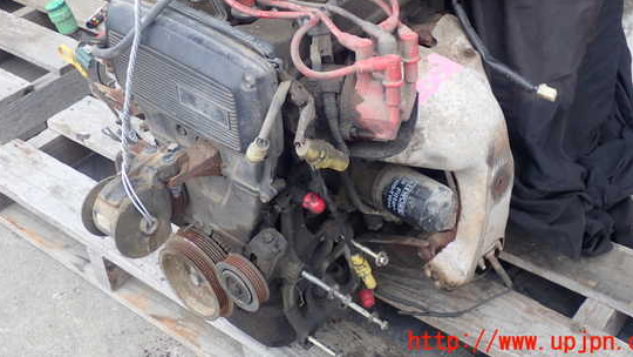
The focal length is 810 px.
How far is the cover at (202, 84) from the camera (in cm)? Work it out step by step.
Edge pixels: (105, 25), (272, 98)
Physical size ≈ 22.2 cm
Size in pixels = sqrt((272 - 105)^2 + (98 - 25)^2) = 182 px
Distance = focal length * physical size / size in pixels = 810 * 22.2 / 182 = 98.8 cm
